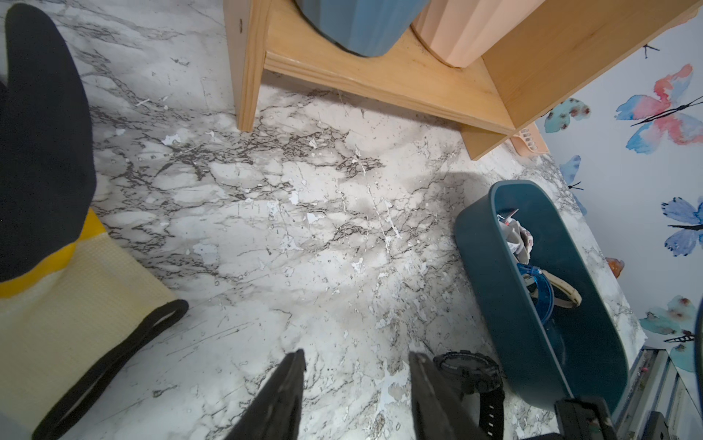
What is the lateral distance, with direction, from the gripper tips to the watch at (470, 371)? Right by 0.094 metres.
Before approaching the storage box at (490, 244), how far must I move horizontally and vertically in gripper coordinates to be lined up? Right by 0.144 metres, down by 0.048 metres.
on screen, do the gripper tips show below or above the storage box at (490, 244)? Below.
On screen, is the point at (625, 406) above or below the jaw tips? Below.
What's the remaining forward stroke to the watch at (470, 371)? Approx. 0.067 metres.
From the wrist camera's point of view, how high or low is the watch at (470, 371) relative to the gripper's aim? Down by 0.103 metres.
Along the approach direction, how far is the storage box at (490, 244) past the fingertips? Approx. 0.162 metres.
